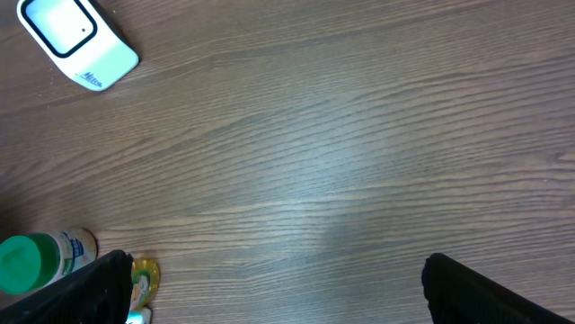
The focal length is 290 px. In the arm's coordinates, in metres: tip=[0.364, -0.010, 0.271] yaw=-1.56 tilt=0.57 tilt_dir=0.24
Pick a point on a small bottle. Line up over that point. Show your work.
Small bottle: pixel (42, 256)
Where the gripper would land: (318, 215)
Gap right in the image: about -0.317 m
Gap up in the image: about -0.050 m
Image right, in the arm's axes = (cos(yaw), sin(yaw)) = (cos(-1.56), sin(-1.56)) = (0.011, -1.000)
Image up, in the arm's axes = (-sin(yaw), cos(yaw)) = (1.000, 0.011)
Move = gap right * image right + gap up * image up = -0.317 * (0.011, -1.000) + (-0.050) * (1.000, 0.011) = (-0.053, 0.316) m
Goal = tip + move = (0.364, -0.010) + (-0.053, 0.316) = (0.311, 0.306) m
Length of the move = sqrt((-0.053)^2 + 0.316^2) = 0.320 m
Lined up before moving (within 0.02 m)? 0.320 >= 0.02, so no
